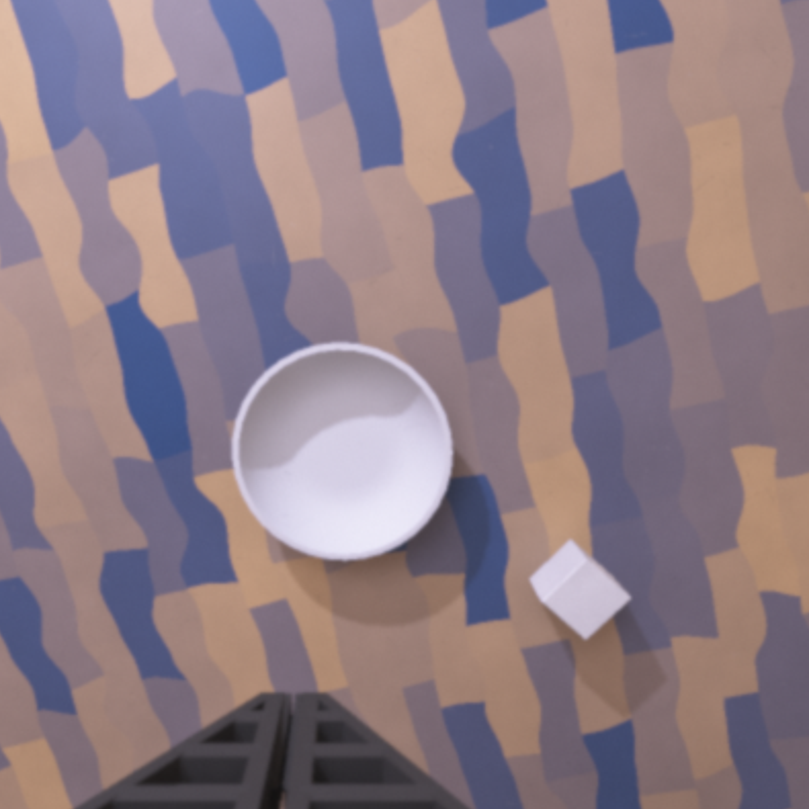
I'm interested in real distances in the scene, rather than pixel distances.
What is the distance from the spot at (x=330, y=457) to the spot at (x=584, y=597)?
14.1 centimeters
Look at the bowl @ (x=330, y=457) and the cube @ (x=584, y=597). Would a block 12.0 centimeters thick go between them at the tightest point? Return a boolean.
False
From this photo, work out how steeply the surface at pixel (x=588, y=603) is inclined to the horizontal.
0°
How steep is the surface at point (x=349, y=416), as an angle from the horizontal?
0°
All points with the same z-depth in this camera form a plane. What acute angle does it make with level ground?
7°
